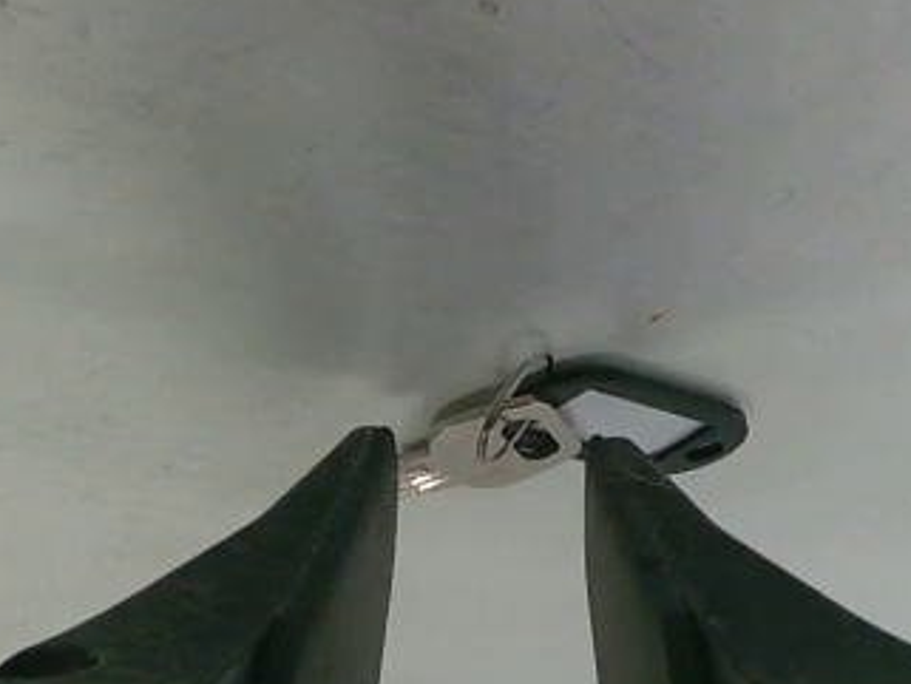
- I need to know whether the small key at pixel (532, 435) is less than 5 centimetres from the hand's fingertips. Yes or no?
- Yes
